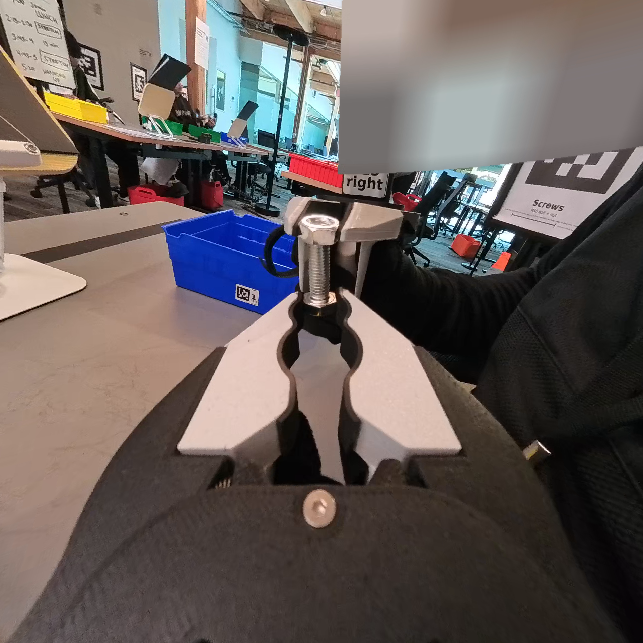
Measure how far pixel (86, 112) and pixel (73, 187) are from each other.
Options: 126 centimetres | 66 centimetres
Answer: 126 centimetres
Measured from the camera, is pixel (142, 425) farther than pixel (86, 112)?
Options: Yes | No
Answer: No
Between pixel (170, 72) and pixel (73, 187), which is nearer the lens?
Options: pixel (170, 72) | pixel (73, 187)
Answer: pixel (170, 72)
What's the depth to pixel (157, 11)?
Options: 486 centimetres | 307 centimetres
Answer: 486 centimetres
